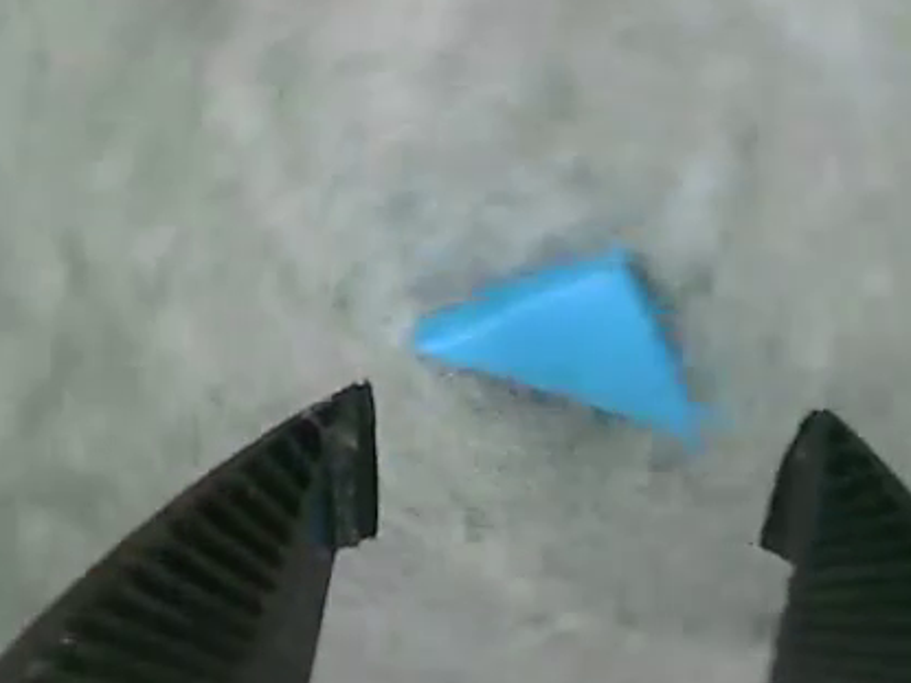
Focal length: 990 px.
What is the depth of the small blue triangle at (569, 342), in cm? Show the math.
Physical size ≈ 2.3 cm
Edges: (553, 394), (598, 254)
Size in pixels = √((598 − 553)² + (394 − 254)²) = 147 px
Depth = focal length × physical size ÷ size in pixels = 990 × 2.3 ÷ 147 = 15.5 cm
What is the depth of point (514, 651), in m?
0.186
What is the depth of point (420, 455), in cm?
16.7
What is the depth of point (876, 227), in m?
0.142
